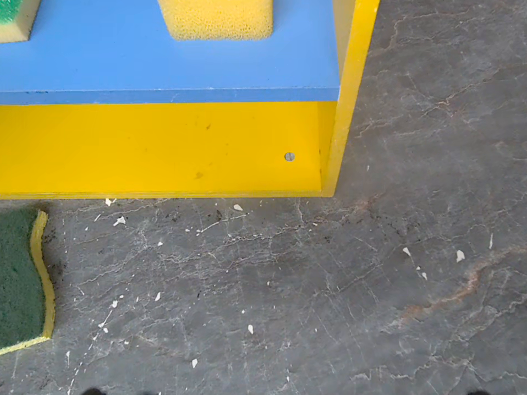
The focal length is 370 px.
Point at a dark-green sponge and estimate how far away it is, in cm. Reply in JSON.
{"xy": [0, 280], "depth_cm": 30.3}
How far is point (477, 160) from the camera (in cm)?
37.5
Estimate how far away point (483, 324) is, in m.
0.31
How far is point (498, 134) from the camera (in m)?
0.39
